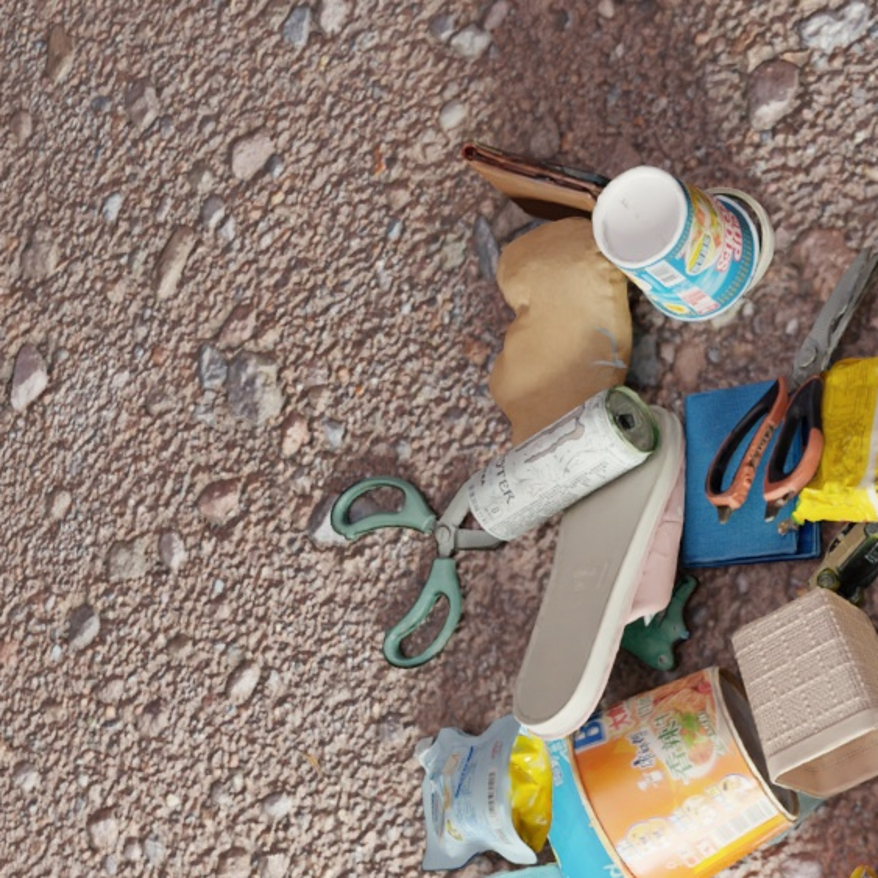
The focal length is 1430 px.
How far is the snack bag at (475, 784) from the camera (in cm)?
107.5
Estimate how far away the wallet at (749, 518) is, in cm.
103.5
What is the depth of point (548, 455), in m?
1.015
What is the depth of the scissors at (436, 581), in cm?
117.7
